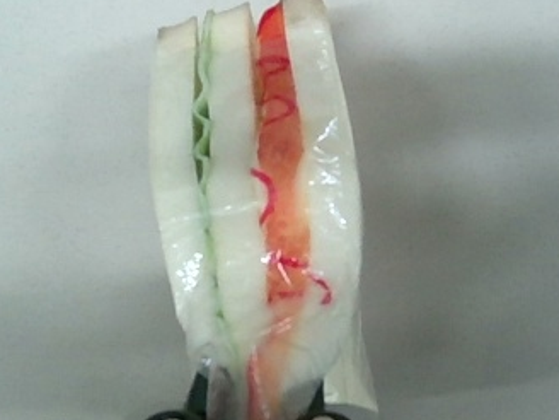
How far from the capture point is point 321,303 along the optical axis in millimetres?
136

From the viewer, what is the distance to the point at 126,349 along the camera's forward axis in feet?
0.881

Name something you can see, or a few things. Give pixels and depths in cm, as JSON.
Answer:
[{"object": "sandwich", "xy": [256, 205], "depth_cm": 14.4}]

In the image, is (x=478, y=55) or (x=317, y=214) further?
(x=478, y=55)

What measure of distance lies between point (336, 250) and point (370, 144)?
0.104 metres

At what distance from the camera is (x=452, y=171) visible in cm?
23.8

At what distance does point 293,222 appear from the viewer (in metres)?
0.141

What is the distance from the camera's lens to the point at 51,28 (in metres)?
0.226

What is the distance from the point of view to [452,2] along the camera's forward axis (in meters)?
0.218

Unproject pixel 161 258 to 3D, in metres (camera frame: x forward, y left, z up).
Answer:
(0.254, 0.044, -0.018)

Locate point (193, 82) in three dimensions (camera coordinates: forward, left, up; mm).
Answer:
(165, 21, 32)

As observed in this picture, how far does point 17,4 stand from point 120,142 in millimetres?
57

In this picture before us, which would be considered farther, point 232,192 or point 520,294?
point 520,294

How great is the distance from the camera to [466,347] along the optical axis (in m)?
0.263

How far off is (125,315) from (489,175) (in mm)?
149

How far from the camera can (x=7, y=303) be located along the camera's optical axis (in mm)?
263

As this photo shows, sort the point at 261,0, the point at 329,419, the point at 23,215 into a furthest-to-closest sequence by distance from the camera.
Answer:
the point at 23,215 > the point at 261,0 > the point at 329,419

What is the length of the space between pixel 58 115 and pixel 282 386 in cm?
14.9
